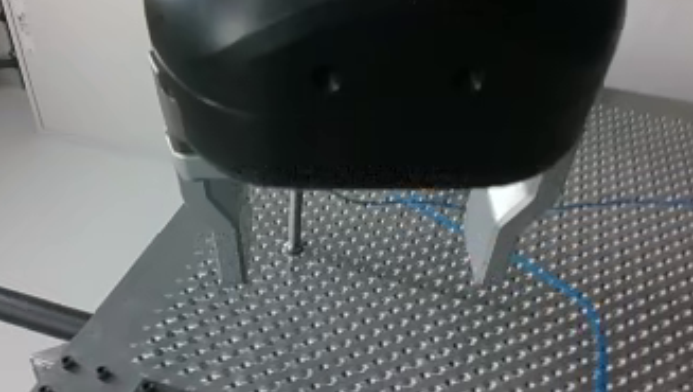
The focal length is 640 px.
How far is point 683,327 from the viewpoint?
0.580 metres

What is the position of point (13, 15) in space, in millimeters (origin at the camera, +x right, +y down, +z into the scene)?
(-891, -482, 1723)

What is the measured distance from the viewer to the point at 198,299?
1.829 ft

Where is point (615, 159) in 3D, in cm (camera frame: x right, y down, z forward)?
(32.1, -4.2, 79.3)

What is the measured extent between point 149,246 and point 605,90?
67.2cm

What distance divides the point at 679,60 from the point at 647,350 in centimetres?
94.7

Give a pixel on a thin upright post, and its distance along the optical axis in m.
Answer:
[295,221], 0.598 m

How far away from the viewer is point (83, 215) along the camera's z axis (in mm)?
1672

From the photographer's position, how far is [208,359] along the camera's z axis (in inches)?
19.97

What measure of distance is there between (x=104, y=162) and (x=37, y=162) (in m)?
0.192

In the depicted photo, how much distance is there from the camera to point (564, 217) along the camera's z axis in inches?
27.37

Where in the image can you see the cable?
(600, 359)

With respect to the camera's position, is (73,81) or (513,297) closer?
(513,297)

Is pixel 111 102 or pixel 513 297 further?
pixel 111 102

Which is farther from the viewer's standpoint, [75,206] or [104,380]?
[75,206]

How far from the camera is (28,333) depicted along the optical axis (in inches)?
55.64

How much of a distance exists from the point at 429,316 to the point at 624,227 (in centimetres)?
26.0

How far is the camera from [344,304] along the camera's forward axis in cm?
56.9

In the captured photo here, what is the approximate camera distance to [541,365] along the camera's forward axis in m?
0.531
